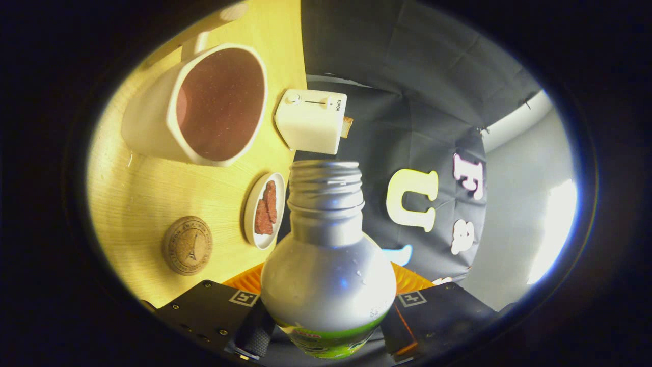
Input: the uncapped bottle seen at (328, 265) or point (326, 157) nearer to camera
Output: The uncapped bottle seen at (328, 265)
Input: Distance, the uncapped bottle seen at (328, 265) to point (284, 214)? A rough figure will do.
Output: 60 centimeters
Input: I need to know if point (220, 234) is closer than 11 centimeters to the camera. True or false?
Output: False
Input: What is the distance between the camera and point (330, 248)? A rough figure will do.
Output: 7 centimeters
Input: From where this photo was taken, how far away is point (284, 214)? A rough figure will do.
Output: 63 centimeters
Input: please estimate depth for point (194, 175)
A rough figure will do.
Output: 14 centimeters
